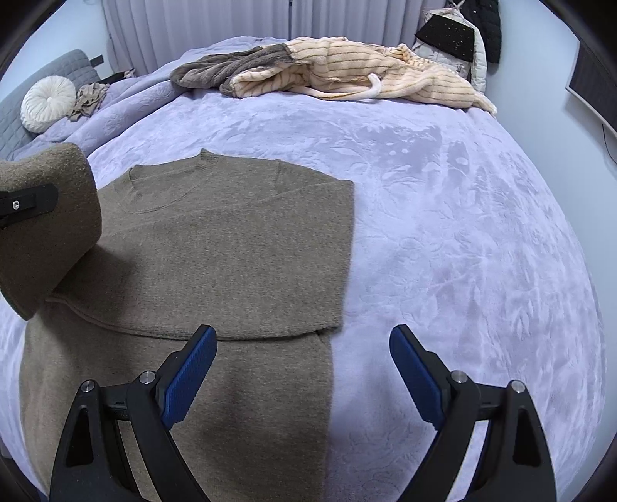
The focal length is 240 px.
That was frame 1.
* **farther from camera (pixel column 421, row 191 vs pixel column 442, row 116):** pixel column 442, row 116
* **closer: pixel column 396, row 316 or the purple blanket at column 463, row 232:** pixel column 396, row 316
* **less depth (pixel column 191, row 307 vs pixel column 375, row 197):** pixel column 191, row 307
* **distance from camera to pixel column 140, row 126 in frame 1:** 14.5 inches
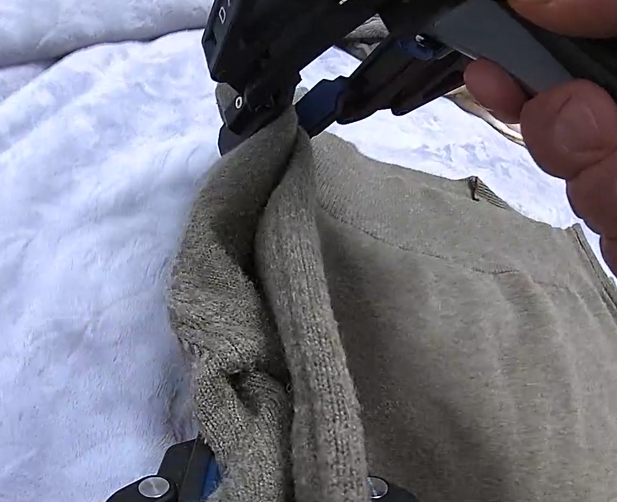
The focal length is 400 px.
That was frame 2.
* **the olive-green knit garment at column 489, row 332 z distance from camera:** 8.9 inches
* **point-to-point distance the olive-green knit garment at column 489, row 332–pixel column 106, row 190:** 9.5 inches
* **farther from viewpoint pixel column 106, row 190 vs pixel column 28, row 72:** pixel column 28, row 72
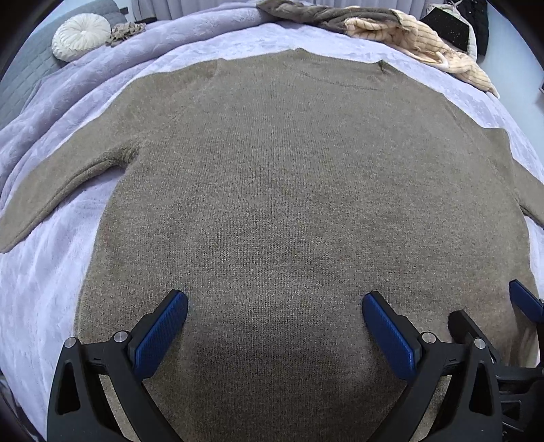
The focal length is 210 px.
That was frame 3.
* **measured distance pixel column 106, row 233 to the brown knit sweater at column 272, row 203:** 4.4 inches
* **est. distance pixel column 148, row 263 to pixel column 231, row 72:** 8.0 inches
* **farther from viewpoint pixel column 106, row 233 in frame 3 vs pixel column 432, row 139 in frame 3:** pixel column 432, row 139 in frame 3
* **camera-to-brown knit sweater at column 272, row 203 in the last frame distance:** 4.5 inches
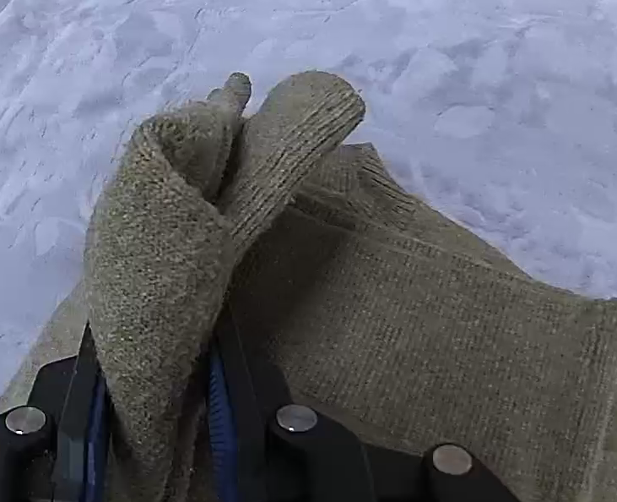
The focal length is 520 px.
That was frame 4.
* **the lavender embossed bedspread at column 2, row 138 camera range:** 11.7 inches
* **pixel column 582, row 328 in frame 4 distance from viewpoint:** 7.7 inches
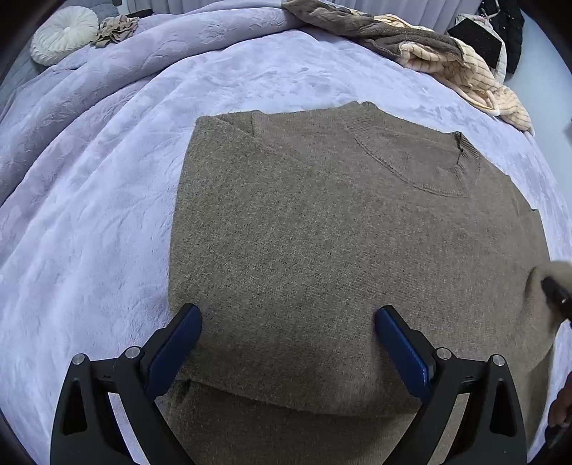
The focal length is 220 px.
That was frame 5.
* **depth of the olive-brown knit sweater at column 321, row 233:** 4.9 inches
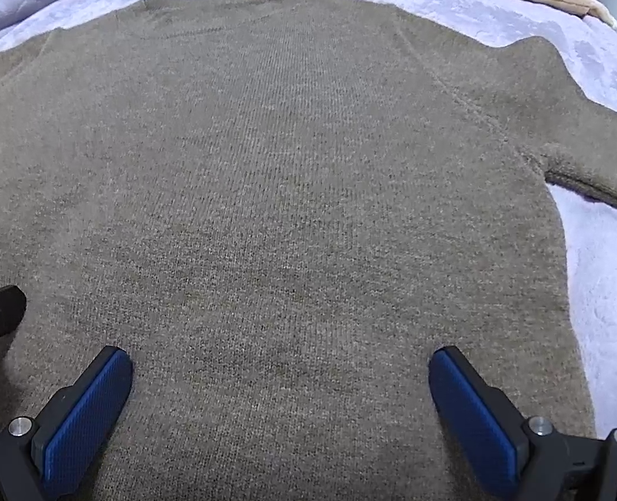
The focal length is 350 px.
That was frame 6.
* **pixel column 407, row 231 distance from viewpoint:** 4.9 inches
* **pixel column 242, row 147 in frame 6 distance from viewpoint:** 5.7 inches
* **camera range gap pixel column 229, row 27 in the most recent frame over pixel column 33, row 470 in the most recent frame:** 7.0 inches
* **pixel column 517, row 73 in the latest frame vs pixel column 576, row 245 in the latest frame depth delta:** 2.2 inches
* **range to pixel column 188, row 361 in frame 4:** 4.1 inches
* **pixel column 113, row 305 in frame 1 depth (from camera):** 6.9 inches
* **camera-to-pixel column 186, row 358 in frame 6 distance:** 3.8 inches
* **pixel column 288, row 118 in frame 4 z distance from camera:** 5.6 inches
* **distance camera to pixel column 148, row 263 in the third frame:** 4.1 inches
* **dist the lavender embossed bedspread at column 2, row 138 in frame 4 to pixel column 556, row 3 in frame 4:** 13.9 inches
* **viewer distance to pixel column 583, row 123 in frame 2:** 2.8 inches
